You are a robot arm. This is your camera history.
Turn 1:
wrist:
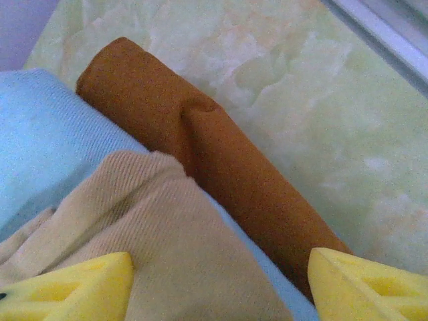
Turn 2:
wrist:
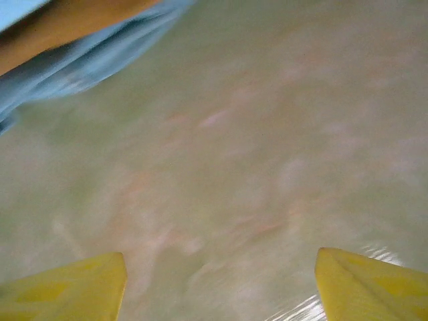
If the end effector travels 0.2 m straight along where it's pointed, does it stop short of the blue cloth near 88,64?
no

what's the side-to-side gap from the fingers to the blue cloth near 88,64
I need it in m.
0.074 m to the left

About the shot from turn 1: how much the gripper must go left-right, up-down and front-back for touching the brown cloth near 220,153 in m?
0.001 m to the right, 0.014 m up, 0.066 m forward

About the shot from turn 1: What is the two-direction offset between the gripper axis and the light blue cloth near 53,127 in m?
0.077 m to the left, 0.036 m up

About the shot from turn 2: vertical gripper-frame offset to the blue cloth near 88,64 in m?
0.060 m up

